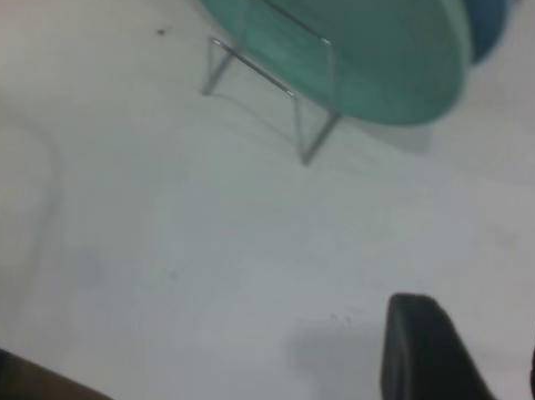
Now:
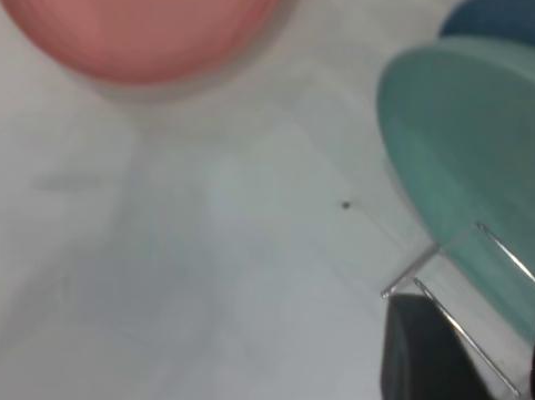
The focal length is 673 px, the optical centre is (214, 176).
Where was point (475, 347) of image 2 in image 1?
[276, 115]
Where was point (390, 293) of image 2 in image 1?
[207, 92]
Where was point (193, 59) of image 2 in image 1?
out of view
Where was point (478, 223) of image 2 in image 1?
[259, 13]
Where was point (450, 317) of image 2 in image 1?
[254, 98]
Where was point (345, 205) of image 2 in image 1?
[160, 32]
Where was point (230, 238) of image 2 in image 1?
[69, 79]
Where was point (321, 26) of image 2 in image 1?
out of view
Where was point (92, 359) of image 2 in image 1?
out of view
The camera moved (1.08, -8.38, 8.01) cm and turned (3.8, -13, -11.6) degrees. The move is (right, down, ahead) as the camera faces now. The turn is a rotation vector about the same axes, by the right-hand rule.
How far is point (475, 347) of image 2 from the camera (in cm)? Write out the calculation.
In image 1: (276, 115)
Lens distortion: small
With the camera's turn undone = (276, 115) rotated by (-3.8, 13, 11.6) degrees = (442, 188)
Disparity in y = 188 − 347 = -159 px
Pixels from centre = 188 − 176 = 12 px
Depth = (focal length × move down − pixels from centre × move ahead) / disparity = (673 × (-8.38) − 12 × 8.01) / (-159) = (-5639.74 − 96.12) / (-159) = -5735.86 / (-159) = 36.1 cm
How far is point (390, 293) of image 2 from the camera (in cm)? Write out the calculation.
In image 1: (207, 92)
Lens distortion: small
With the camera's turn undone = (207, 92) rotated by (-3.8, 13, 11.6) degrees = (374, 151)
Disparity in y = 151 − 293 = -142 px
Pixels from centre = 151 − 176 = -25 px
Depth = (focal length × move down − pixels from centre × move ahead) / disparity = (673 × (-8.38) − (-25) × 8.01) / (-142) = (-5639.74 − (-200.25)) / (-142) = -5439.49 / (-142) = 38.3 cm
